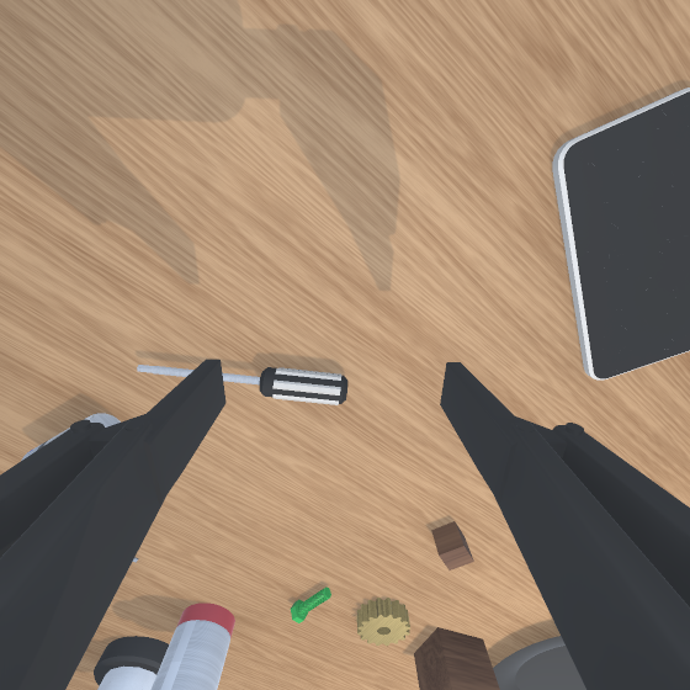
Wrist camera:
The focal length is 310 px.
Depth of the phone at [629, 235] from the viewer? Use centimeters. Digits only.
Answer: 18.4
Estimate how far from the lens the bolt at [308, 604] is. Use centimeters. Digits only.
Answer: 31.0
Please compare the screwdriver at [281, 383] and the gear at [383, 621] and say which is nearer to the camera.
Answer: screwdriver
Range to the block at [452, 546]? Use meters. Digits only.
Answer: 0.264
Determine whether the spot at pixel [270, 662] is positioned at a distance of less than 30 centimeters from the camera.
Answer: no
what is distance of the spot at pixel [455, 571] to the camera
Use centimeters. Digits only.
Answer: 30.8
